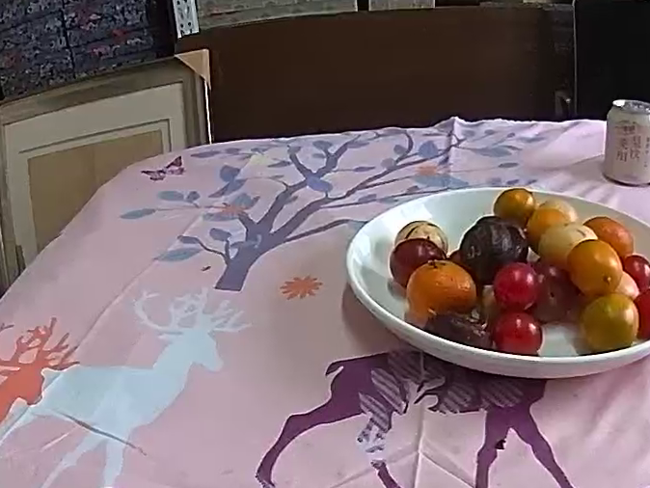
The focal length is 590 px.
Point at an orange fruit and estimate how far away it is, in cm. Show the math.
Location: (440, 286)
Opposite edges: (407, 299), (473, 279)
Apparent size = sqrt((473 - 407)^2 + (299 - 279)^2) = 69 px
True size: about 4.4 cm
Distance = focal length * true size / apparent size = 590 * 4.4 / 69 = 37.6 cm
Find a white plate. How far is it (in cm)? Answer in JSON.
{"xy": [456, 208], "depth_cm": 51.1}
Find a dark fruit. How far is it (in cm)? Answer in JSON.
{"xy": [515, 330], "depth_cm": 35.0}
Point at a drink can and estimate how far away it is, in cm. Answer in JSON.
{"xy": [633, 122], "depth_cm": 58.7}
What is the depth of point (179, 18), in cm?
124.3
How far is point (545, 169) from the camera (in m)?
0.67
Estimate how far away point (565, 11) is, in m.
1.22
